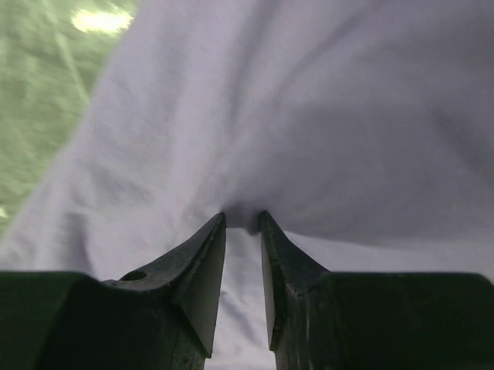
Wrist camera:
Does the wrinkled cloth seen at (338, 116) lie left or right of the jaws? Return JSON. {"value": "right"}
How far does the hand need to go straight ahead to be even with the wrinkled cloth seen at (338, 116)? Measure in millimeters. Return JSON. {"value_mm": 21}
